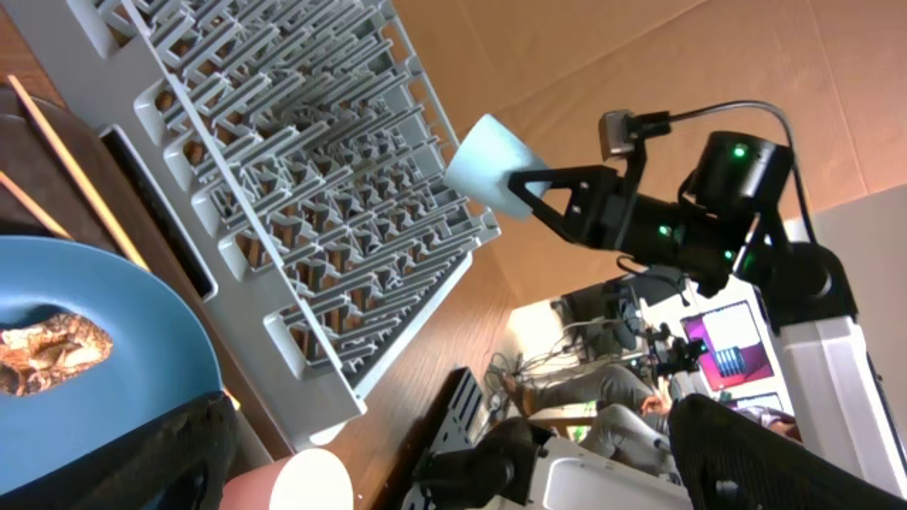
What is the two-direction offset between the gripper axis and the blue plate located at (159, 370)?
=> Left: 21.4 cm; down: 14.7 cm.
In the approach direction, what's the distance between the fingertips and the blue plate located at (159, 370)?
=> 18.7 cm.
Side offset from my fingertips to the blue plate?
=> Left: 21.4 cm.
